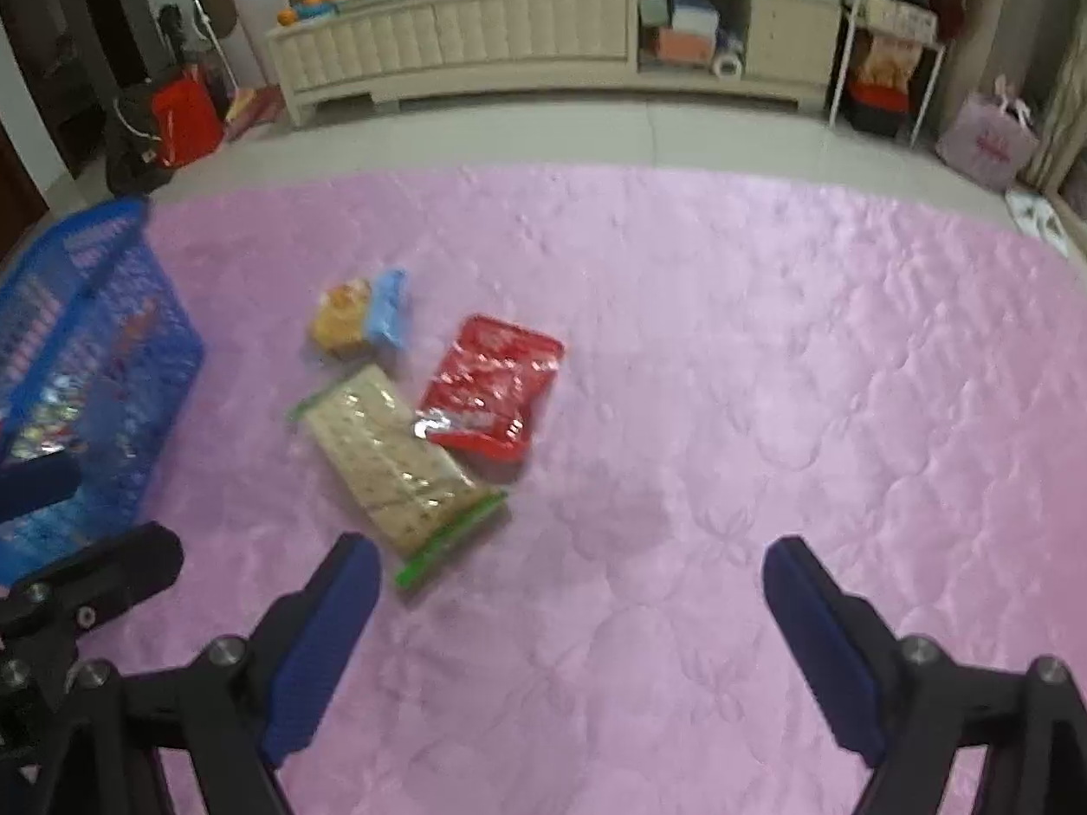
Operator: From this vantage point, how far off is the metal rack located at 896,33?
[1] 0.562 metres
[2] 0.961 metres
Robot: 2
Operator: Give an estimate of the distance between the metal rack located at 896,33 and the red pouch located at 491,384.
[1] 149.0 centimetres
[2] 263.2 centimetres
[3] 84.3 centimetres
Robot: 1
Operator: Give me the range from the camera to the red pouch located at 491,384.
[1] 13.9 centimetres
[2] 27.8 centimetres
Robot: 2
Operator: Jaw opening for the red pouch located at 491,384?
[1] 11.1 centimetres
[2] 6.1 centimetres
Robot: 2
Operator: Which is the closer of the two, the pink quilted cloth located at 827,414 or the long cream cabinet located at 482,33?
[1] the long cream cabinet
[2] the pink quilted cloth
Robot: 2
